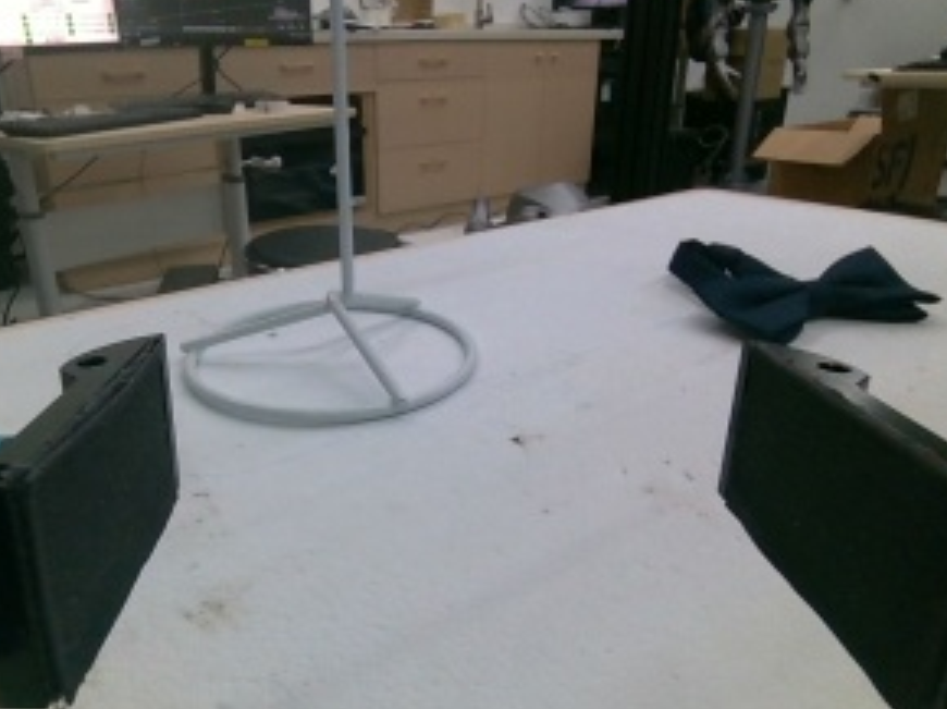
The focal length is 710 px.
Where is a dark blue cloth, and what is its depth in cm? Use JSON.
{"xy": [755, 298], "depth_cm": 35.9}
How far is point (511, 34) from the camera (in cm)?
287.9
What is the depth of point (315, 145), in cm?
230.4
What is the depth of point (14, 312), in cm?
234.2
